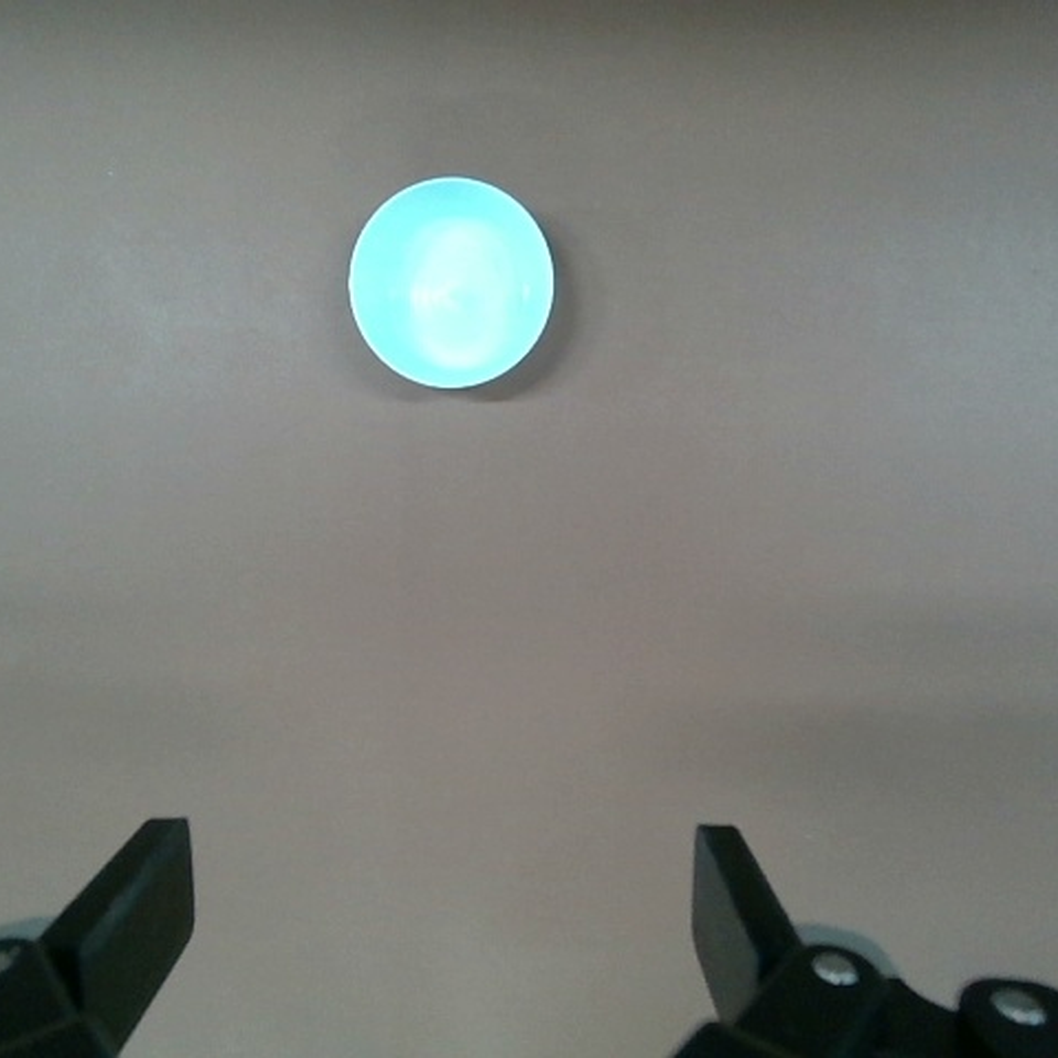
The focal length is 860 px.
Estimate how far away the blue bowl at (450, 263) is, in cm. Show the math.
Actual size: about 12.2 cm
Edges: (450, 177), (450, 386)
Apparent size = 386 - 177 = 209 px
Depth = focal length * actual size / apparent size = 860 * 12.2 / 209 = 50.2 cm
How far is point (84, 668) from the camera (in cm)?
57.7
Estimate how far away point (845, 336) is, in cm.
52.0
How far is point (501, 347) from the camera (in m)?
0.524
